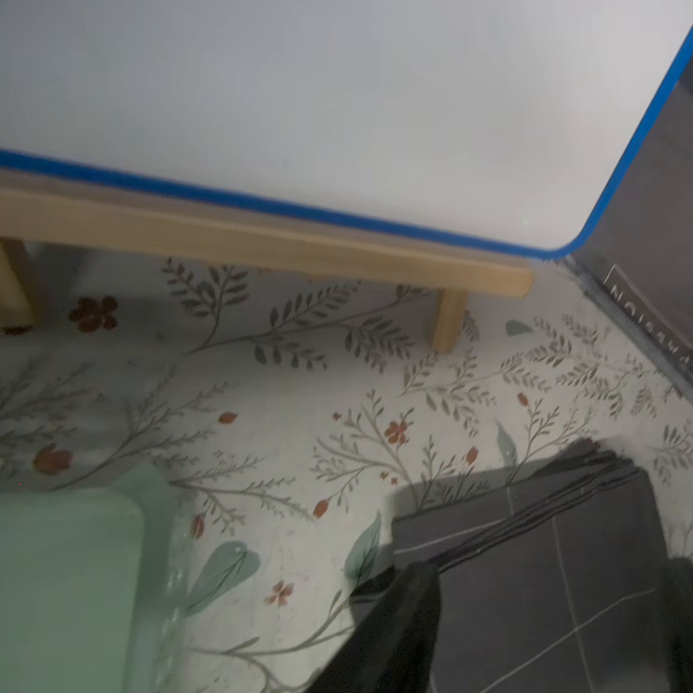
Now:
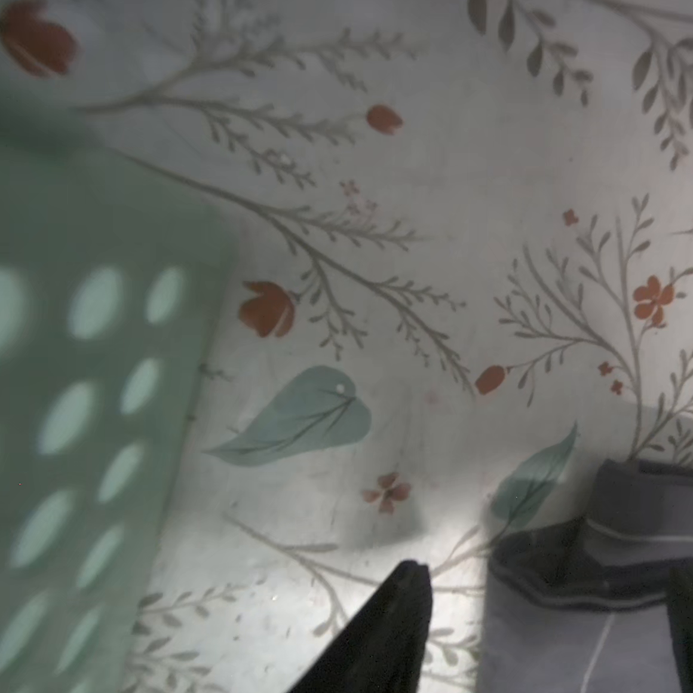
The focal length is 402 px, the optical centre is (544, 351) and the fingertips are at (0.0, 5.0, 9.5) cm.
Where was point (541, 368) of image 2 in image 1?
[347, 491]
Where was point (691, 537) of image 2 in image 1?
[454, 534]
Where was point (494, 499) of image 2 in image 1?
[345, 570]
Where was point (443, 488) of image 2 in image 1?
[312, 577]
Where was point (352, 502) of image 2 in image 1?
[261, 608]
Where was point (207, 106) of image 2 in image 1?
[139, 450]
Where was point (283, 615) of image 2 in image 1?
out of view
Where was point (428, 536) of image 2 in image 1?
[312, 608]
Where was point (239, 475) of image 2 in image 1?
[191, 620]
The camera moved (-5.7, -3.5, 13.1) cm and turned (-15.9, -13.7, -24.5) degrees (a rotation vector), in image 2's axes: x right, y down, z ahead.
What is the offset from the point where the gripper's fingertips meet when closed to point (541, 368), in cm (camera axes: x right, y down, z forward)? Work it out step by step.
Match in image 1: (347, 491)
Lens distortion: small
Corrected for the turn = (347, 491) rotated by (15.9, 13.7, 24.5) degrees = (445, 307)
Parallax in x = 445 - 541 = -96 px
Pixels from centre = 445 - 544 = -99 px
Depth = (focal length * move right - pixels from centre * move ahead) / parallax = (402 * (-5.7) - (-99) * 13.1) / (-96) = (-2291.4 - (-1296.9)) / (-96) = -994.5 / (-96) = 10.4 cm
Right of the camera = (x - centre x) * depth / focal length = (541 - 544) * 10.4 / 402 = -0.1 cm
Down from the camera = (y - centre y) * depth / focal length = (368 - 351) * 10.4 / 402 = 0.4 cm
Offset = (right, down, depth) - fingertips = (-0.1, 0.4, 10.4) - (0.0, 5.0, 9.5) = (-0.1, -4.6, 0.9) cm
Between the fingers? no
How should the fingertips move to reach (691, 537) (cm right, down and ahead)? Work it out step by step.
Match in image 1: (454, 534)
Lens distortion: small
Corrected for the turn = (454, 534) rotated by (15.9, 13.7, 24.5) degrees = (514, 382)
Parallax in x = 514 - 691 = -177 px
Pixels from centre = 514 - 544 = -30 px
Depth = (focal length * move right - pixels from centre * move ahead) / parallax = (402 * (-5.7) - (-30) * 13.1) / (-177) = (-2291.4 - (-393)) / (-177) = -1898.4 / (-177) = 10.7 cm
Right of the camera: about 3.9 cm
Down from the camera: about 4.6 cm
Offset = (right, down, depth) - fingertips = (3.9, 4.6, 10.7) - (0.0, 5.0, 9.5) = (3.9, -0.4, 1.2) cm
Between the fingers? maybe
